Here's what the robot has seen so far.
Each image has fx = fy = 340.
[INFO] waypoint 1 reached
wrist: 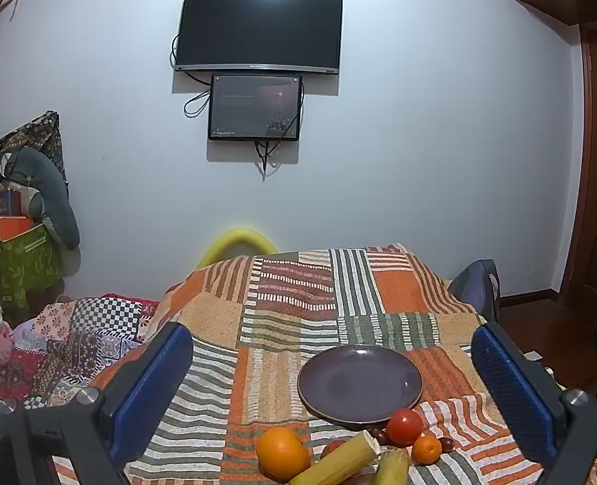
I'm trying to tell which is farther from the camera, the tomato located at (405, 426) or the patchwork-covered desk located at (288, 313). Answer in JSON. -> {"answer": "patchwork-covered desk"}
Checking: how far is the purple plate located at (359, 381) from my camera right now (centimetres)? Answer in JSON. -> {"answer_cm": 49.1}
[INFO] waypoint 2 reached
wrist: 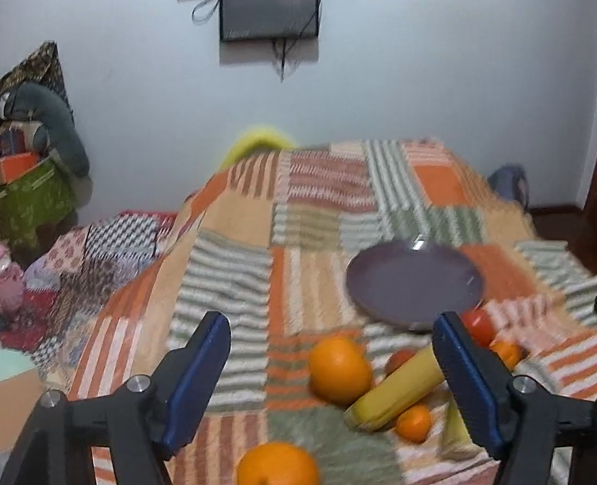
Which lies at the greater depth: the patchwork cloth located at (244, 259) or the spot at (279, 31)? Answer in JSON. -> {"answer": "spot at (279, 31)"}
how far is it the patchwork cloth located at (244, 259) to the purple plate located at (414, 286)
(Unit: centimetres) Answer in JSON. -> {"answer_cm": 24.7}
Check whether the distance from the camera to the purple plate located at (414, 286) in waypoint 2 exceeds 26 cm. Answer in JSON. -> {"answer": true}
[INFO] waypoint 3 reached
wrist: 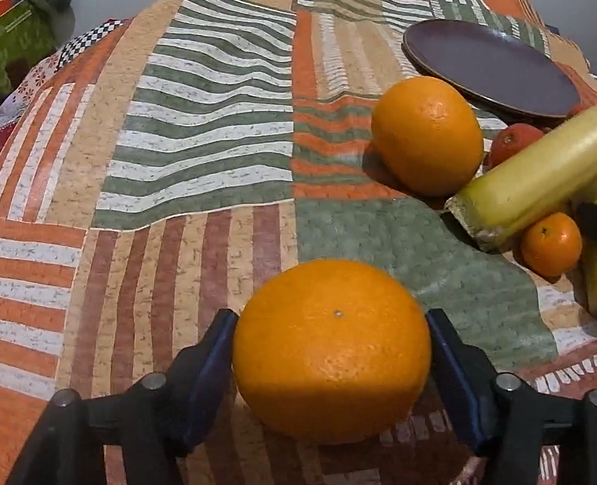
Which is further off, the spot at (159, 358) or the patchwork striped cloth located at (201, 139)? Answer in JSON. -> {"answer": "patchwork striped cloth located at (201, 139)"}
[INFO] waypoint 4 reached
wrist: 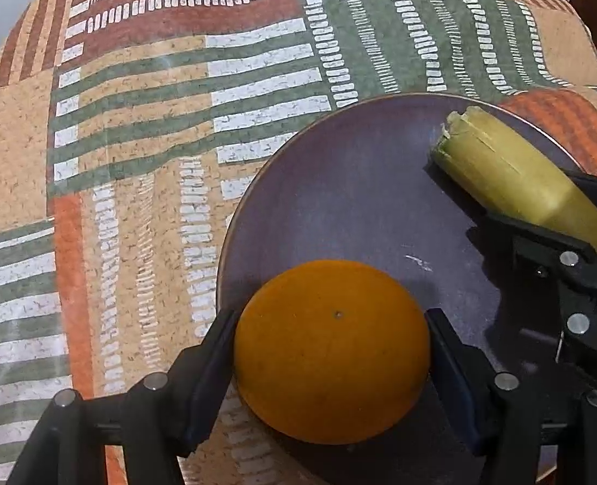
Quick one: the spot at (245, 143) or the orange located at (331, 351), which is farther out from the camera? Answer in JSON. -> {"answer": "spot at (245, 143)"}
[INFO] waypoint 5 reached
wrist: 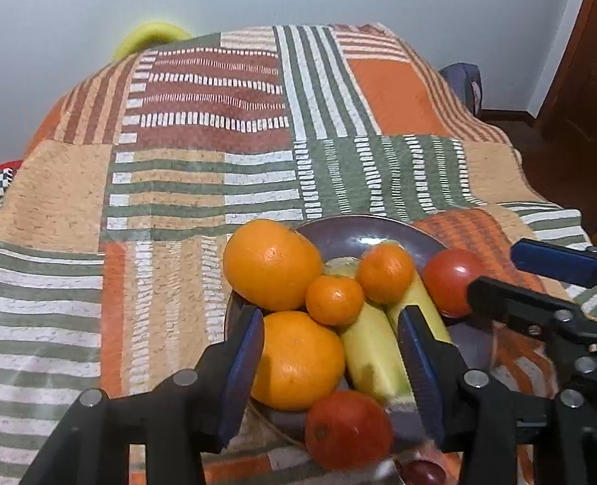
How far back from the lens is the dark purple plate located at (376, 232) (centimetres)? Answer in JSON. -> {"answer_cm": 27.2}
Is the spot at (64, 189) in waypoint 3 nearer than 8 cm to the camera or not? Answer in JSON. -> {"answer": false}
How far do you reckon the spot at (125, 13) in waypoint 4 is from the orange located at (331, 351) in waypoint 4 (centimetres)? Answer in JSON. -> {"answer_cm": 26.7}
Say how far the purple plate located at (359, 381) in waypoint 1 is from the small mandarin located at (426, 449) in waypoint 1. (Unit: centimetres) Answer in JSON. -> {"answer_cm": 18.2}
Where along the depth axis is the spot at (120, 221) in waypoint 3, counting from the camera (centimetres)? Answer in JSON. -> {"answer_cm": 17.2}
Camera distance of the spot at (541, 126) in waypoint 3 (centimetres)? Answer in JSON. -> {"answer_cm": 20.7}
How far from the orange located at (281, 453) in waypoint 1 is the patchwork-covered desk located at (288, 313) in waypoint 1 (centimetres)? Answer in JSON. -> {"answer_cm": 38.2}
